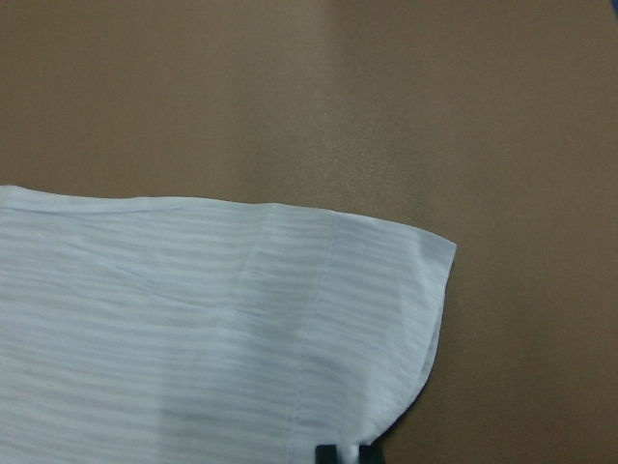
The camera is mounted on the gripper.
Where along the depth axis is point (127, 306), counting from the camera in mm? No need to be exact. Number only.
188
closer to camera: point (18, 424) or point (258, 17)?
point (18, 424)
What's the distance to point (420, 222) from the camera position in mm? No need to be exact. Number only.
188
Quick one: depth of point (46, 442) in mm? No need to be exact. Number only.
169
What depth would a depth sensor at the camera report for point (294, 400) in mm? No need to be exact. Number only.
167
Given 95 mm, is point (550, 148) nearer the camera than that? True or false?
False
